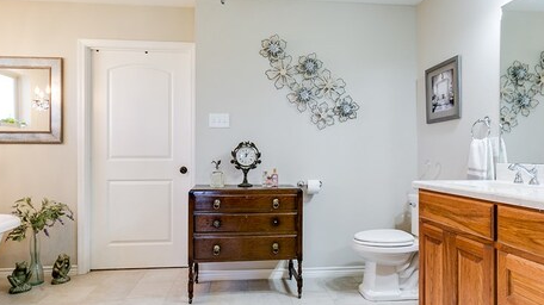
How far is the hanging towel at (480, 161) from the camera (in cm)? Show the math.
Endpoints: (481, 138), (481, 180)
Physical size ≈ 25.9 cm
Size in the image = 180 − 138 = 42 px
Focal length ≈ 340 px
Distance from the camera = focal length × physical size ÷ size in the image = 340 × 25.9 ÷ 42 = 209.7 cm
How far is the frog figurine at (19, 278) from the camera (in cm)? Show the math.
Endpoints: (18, 262), (18, 294)
Physical size ≈ 24.3 cm
Size in the image = 294 − 262 = 32 px
Distance from the camera = focal length × physical size ÷ size in the image = 340 × 24.3 ÷ 32 = 258.2 cm
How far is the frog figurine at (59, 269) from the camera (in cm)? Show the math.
Endpoints: (61, 254), (60, 284)
Physical size ≈ 24.6 cm
Size in the image = √((61 − 60)² + (284 − 254)²) = 30 px
Distance from the camera = focal length × physical size ÷ size in the image = 340 × 24.6 ÷ 30 = 278.8 cm
